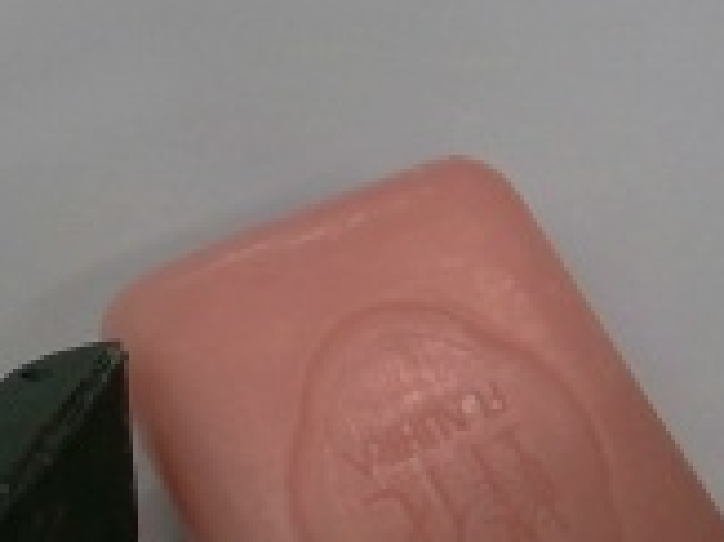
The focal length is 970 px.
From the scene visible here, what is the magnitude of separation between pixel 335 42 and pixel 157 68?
0.093 ft

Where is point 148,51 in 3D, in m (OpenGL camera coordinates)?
(-0.033, 0.034, -0.154)

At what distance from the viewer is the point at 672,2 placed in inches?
6.58

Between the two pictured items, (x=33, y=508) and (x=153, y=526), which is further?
(x=153, y=526)

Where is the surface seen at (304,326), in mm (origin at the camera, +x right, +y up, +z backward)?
(-6, -6, -107)

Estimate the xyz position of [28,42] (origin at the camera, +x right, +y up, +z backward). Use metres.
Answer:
(-0.052, 0.035, -0.153)

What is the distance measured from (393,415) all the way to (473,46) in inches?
3.09

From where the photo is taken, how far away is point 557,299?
111mm

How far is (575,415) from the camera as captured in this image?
0.10m

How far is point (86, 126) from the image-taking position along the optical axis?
147mm

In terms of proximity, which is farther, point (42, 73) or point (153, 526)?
point (42, 73)

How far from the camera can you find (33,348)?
0.13 m

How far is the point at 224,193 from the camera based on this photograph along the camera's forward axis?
14.4 centimetres

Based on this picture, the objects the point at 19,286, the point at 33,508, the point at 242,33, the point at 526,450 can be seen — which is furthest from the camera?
the point at 242,33

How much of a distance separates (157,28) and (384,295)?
0.07 m

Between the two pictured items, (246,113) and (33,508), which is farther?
(246,113)

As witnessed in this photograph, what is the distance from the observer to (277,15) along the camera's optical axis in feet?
0.52

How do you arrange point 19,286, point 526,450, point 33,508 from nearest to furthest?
point 33,508, point 526,450, point 19,286

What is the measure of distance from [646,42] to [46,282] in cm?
10.3

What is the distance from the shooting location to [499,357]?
4.19 inches

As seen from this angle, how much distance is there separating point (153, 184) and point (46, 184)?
0.050ft

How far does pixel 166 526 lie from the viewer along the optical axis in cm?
12.2

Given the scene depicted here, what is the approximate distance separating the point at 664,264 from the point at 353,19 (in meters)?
0.06
